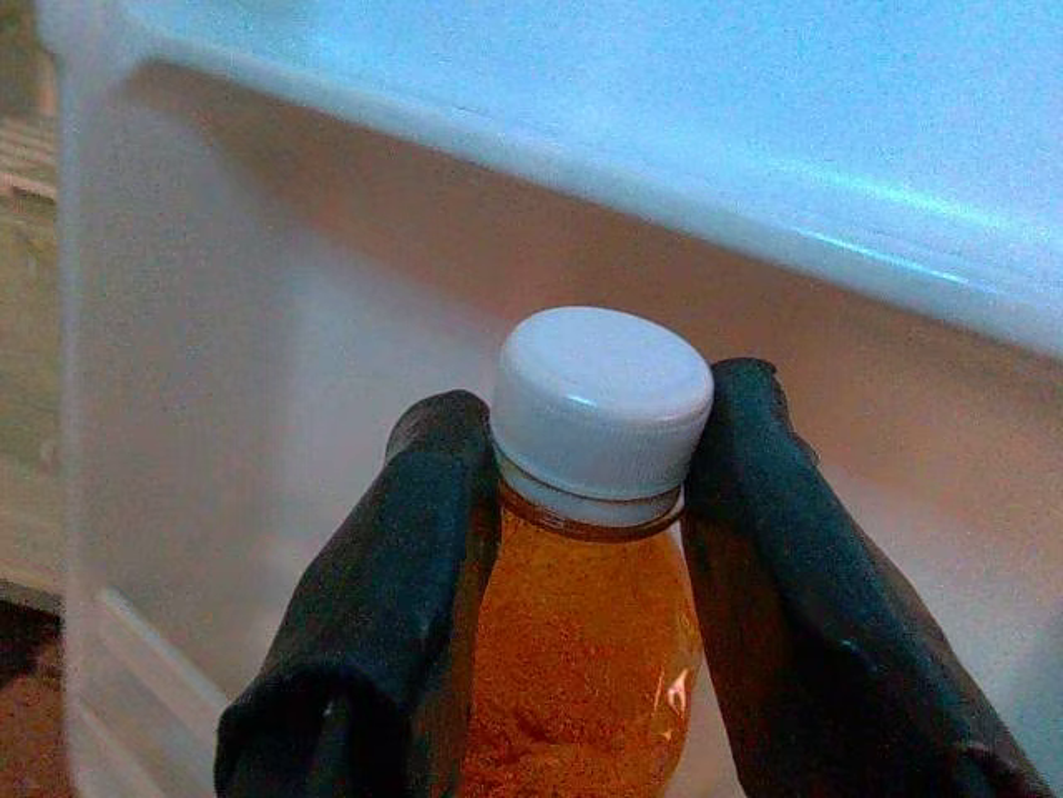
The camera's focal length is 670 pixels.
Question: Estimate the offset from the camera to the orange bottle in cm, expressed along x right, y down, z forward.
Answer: (0.8, 3.7, 9.6)

